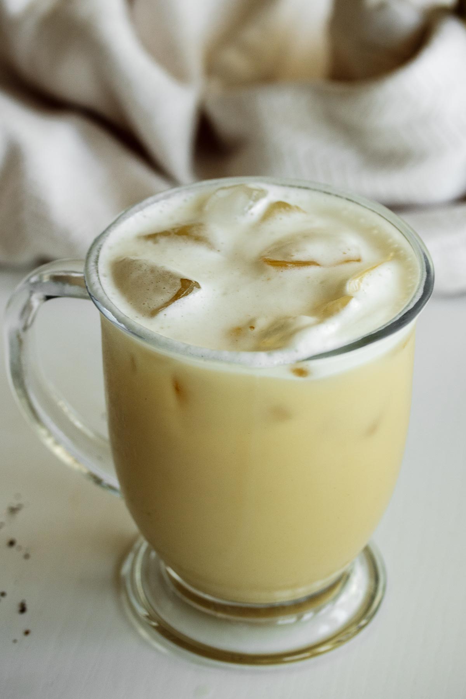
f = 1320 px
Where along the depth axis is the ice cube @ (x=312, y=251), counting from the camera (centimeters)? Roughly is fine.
approximately 35 centimeters
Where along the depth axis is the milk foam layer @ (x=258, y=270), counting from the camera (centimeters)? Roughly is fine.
approximately 34 centimeters
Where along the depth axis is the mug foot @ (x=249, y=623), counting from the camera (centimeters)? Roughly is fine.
approximately 38 centimeters
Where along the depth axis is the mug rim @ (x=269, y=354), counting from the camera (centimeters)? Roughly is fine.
approximately 31 centimeters
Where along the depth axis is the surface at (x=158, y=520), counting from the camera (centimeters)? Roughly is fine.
approximately 36 centimeters
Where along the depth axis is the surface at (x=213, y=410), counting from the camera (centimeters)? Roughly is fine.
approximately 32 centimeters
